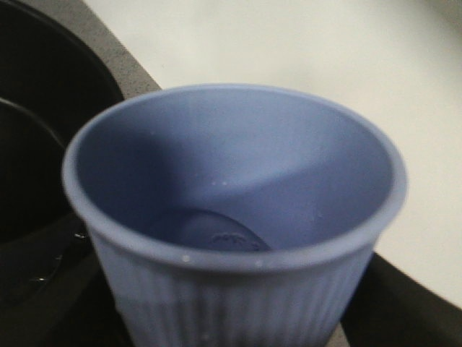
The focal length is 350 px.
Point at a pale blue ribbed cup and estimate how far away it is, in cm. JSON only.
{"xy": [238, 189], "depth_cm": 13.6}
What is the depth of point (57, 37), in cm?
24.4
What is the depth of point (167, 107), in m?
0.112
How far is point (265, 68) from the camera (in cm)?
38.5
